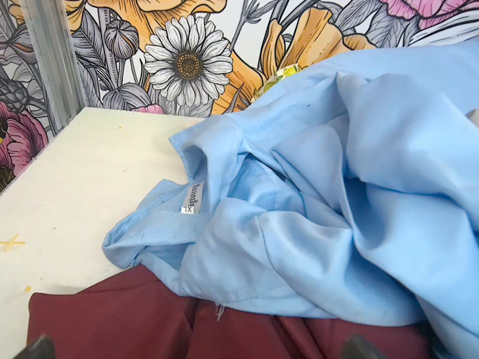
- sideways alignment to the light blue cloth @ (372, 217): 8.3 centimeters to the right.
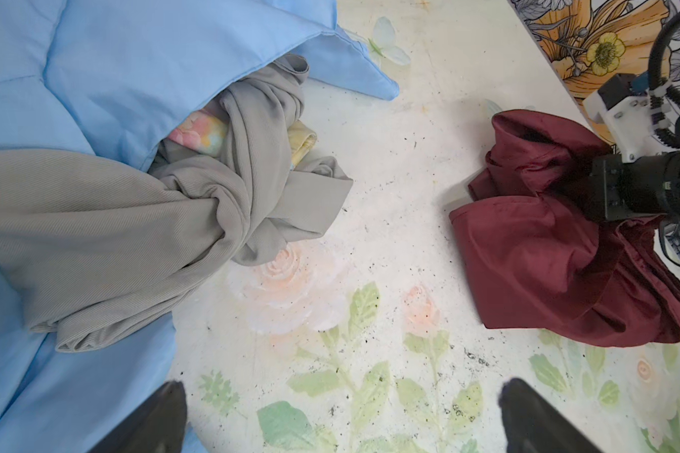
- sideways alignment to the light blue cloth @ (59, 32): 18.1 centimeters to the left.
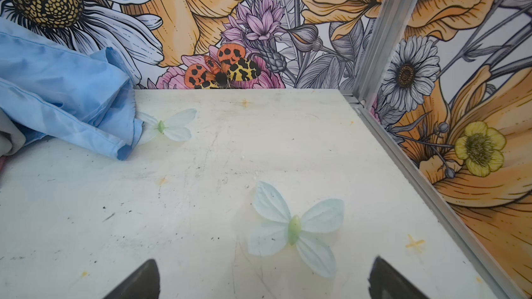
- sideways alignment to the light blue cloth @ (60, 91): 29.2 centimeters to the left.
